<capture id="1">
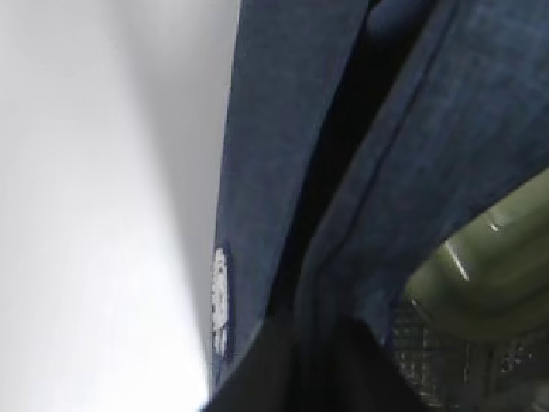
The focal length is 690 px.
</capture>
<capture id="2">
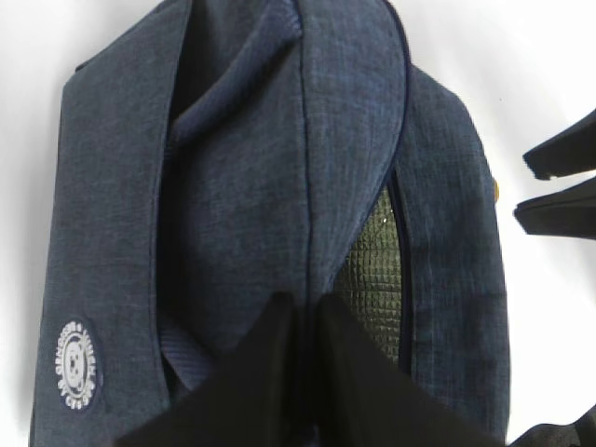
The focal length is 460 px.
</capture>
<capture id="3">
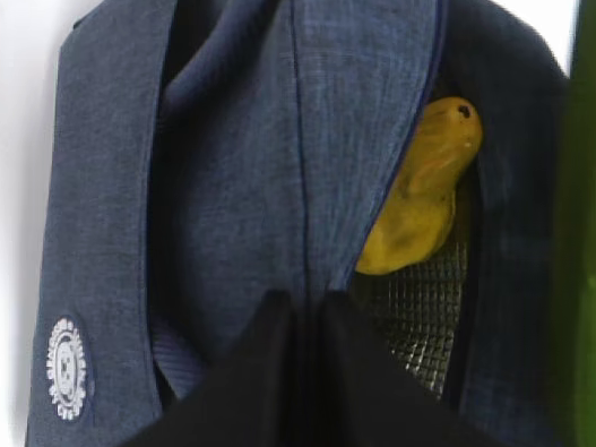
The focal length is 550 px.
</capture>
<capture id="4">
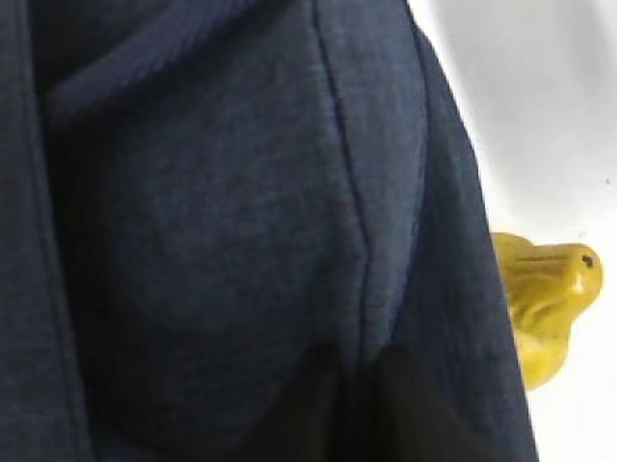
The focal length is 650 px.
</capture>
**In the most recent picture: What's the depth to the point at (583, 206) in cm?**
39.5

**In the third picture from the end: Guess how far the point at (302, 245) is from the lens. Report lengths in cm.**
11.4

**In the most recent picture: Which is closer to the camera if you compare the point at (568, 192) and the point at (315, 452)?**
point at (315, 452)

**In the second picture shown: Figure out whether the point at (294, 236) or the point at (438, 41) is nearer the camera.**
point at (294, 236)

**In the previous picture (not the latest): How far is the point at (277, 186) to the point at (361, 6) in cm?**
4.1

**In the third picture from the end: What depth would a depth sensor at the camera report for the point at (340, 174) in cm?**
11.6

